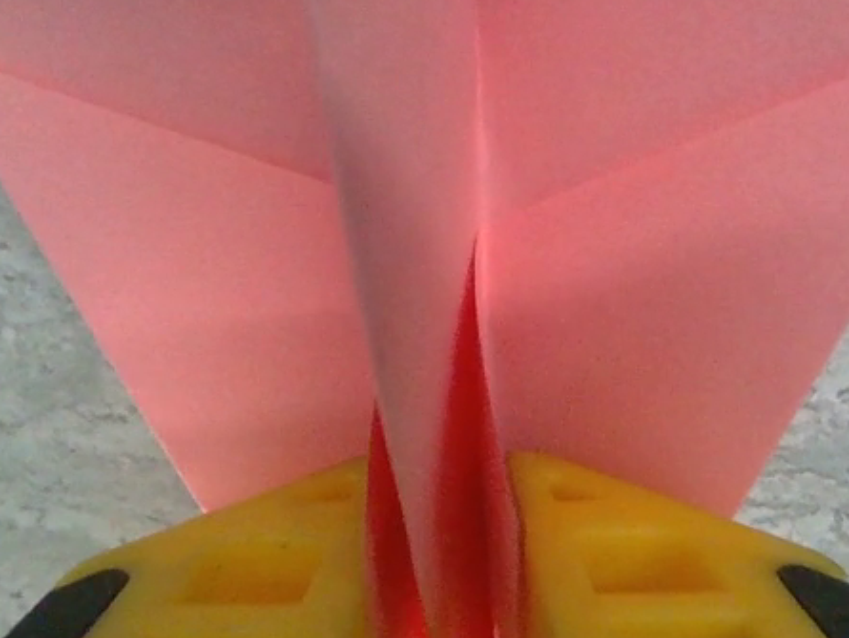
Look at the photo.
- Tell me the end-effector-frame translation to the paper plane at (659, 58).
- The move that takes the tool tip to the paper plane at (659, 58), in its own frame, is 2.2 cm to the right, 5.3 cm up and 0.9 cm forward.
